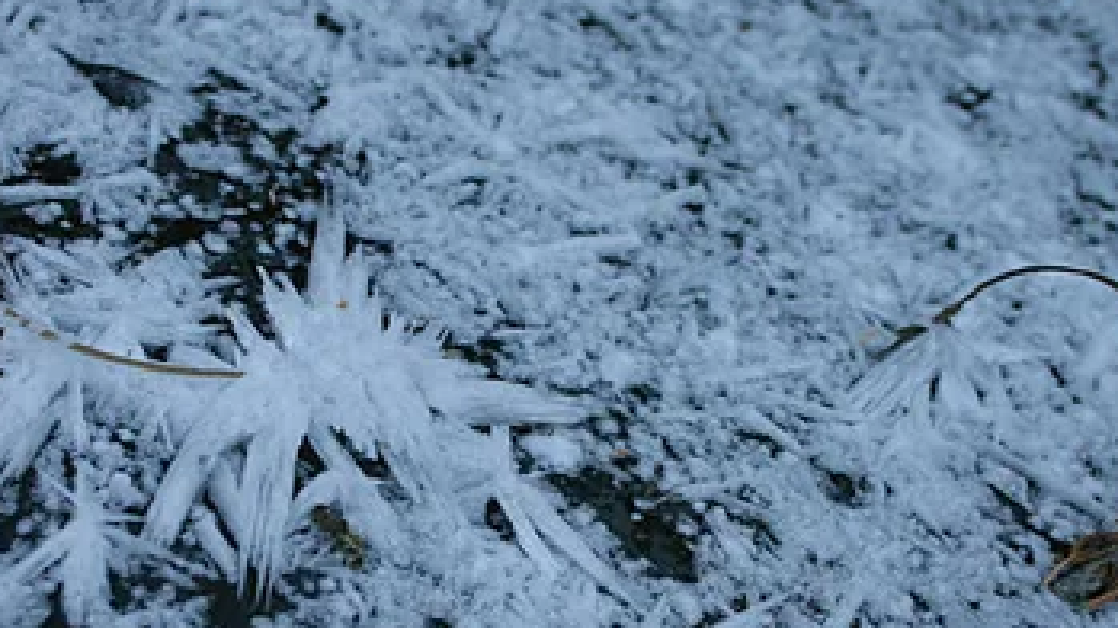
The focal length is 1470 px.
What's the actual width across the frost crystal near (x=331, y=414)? 5cm
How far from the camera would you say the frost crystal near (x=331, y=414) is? 20cm
